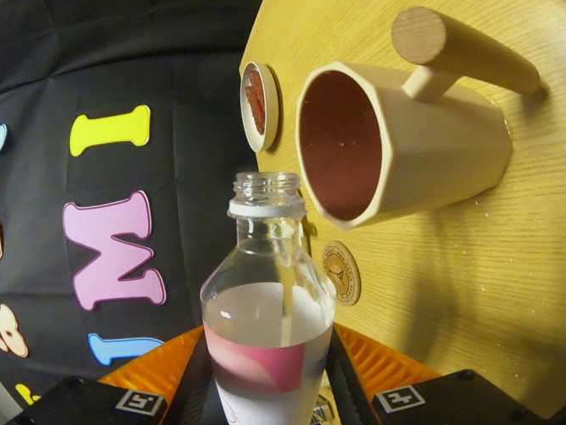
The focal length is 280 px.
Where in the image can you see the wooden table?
[526, 264]

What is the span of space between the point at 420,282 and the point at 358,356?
0.18 metres

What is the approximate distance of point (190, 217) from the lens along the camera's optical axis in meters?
0.74

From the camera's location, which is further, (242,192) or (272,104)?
(272,104)

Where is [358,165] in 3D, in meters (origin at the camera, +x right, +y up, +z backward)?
(0.045, 0.032, -0.159)

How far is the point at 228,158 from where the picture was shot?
31.38 inches

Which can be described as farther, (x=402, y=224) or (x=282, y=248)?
(x=402, y=224)

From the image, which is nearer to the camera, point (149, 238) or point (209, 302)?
point (209, 302)

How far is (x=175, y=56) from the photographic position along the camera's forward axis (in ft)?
2.73

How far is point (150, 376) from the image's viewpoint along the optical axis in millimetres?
83

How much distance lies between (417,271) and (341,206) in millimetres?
170

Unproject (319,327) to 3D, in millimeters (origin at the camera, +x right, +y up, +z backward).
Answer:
(15, -54, -104)

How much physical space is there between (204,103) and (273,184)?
85.1 cm

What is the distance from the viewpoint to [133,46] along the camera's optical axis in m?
0.73

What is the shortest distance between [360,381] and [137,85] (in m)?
1.05

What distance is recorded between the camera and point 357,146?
0.522 ft

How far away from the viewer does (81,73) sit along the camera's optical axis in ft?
2.40

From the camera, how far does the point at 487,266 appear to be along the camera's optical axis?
0.564ft

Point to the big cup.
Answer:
[400,145]

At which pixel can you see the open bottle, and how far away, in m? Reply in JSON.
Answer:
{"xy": [267, 306], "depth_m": 0.100}
